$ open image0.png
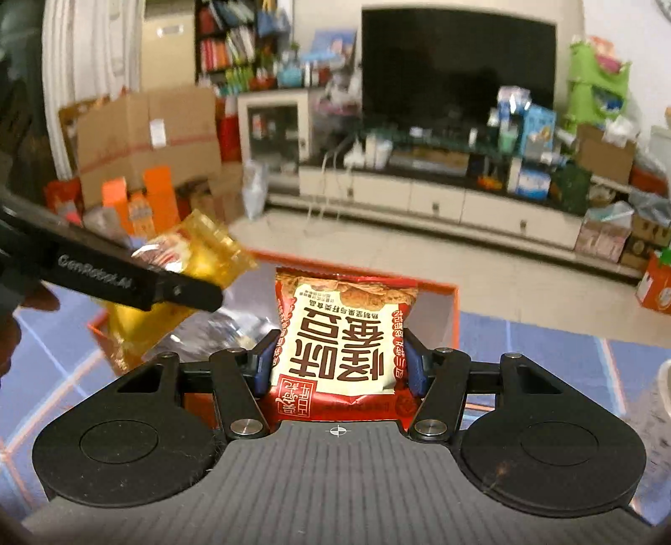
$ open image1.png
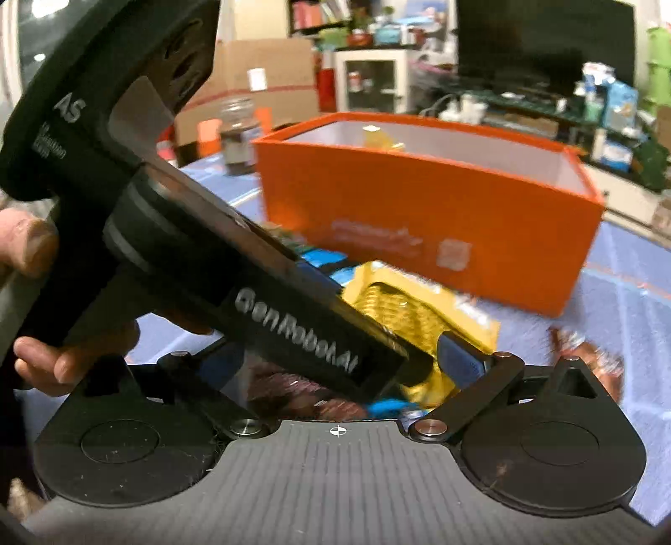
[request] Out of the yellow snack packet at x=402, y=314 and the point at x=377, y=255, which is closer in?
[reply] yellow snack packet at x=402, y=314
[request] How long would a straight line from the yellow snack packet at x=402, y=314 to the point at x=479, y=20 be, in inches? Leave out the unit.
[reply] 70.4
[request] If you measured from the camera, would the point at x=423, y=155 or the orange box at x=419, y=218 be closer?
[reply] orange box at x=419, y=218
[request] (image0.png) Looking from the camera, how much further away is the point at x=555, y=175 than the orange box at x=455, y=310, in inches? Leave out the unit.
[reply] 33.0
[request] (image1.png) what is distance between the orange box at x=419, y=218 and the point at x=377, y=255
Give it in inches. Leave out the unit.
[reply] 2.1
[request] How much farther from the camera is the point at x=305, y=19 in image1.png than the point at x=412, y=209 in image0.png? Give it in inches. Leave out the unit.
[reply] 15.9
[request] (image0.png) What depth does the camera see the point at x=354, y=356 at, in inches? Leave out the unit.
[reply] 4.6
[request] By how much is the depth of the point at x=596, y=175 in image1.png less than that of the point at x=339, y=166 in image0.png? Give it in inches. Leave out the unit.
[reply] 18.6
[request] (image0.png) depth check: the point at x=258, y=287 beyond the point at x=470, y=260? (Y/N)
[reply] N
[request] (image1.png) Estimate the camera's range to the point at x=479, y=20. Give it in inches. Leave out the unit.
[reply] 45.8
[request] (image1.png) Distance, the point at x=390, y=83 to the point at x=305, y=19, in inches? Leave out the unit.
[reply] 38.8
